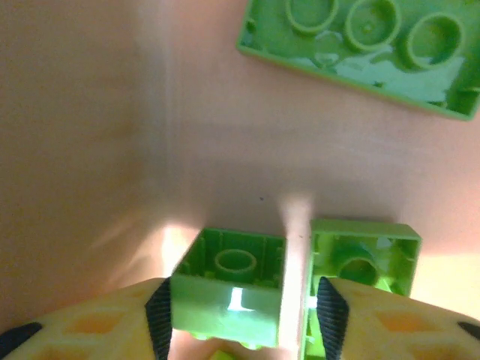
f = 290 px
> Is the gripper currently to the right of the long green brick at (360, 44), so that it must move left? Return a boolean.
False
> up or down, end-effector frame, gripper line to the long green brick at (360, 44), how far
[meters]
Up by 0.071 m
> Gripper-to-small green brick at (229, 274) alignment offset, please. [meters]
Left by 0.005 m, up by 0.008 m
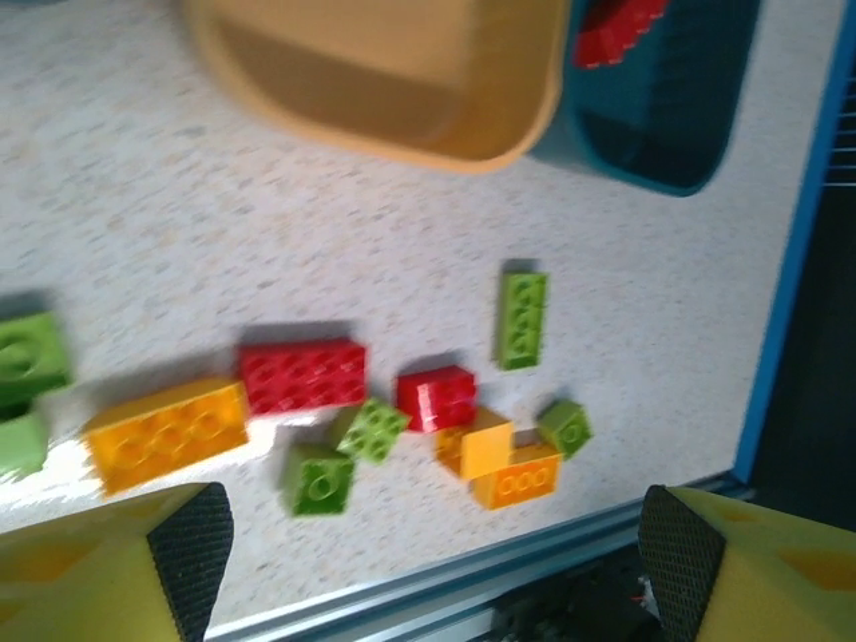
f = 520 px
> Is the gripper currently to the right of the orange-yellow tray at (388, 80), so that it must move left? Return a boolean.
True
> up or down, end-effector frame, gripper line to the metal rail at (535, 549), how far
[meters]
Down by 0.288 m
